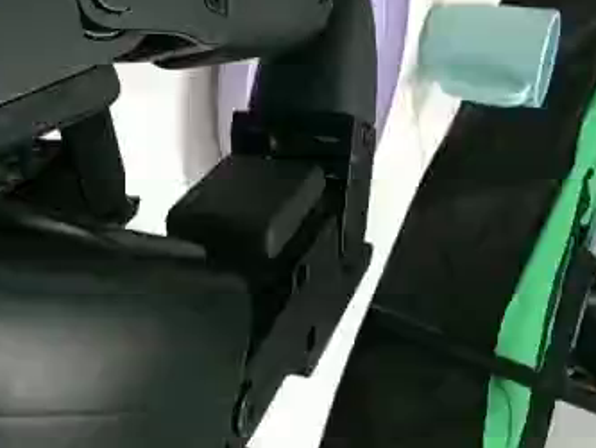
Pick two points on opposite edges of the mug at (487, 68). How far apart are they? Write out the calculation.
Real span ≈ 7.8 cm
Edges: (485, 104), (491, 6)
Span in pixels = √((491 - 485)² + (104 - 6)²) = 98 px
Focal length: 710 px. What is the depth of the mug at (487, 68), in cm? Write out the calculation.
Depth = focal length × real span / span in pixels = 710 × 7.8 / 98 = 56.5 cm
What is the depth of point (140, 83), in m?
0.271
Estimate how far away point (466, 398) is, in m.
0.910
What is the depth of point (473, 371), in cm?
92.5
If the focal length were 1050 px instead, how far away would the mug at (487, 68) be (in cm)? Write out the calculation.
Depth = focal length × real span / span in pixels = 1050 × 7.8 / 98 = 83.6 cm
